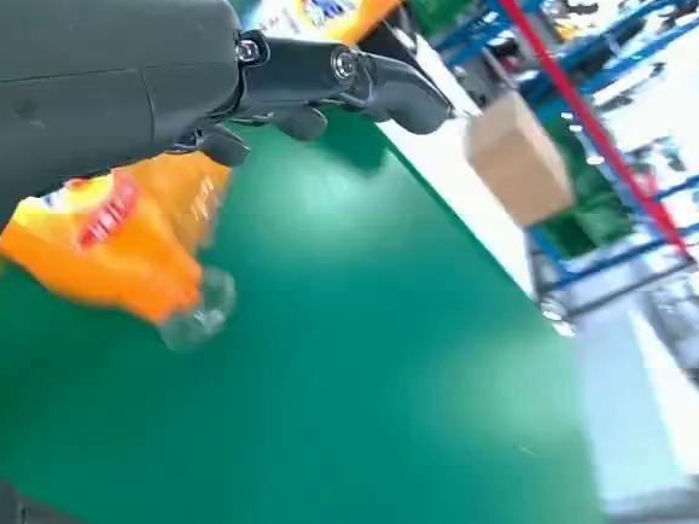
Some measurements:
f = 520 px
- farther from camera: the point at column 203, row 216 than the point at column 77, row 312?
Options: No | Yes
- Yes
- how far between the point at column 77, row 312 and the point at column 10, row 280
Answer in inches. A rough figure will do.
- 2 inches
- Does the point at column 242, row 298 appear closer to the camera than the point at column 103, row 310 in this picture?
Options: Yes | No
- No
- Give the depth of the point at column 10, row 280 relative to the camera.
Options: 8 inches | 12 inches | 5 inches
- 12 inches
